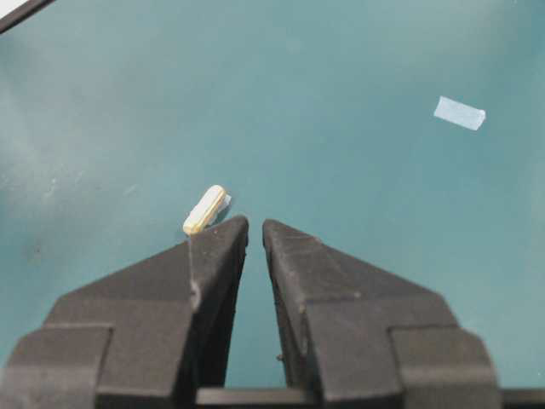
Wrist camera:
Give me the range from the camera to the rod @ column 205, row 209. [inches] around 8.8 inches
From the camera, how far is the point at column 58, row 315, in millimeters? around 84 millimeters
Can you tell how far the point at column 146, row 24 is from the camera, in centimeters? around 29.3 centimeters
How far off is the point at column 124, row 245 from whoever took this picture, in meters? around 0.216 meters
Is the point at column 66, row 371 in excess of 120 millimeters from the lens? no
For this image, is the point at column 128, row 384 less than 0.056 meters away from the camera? no
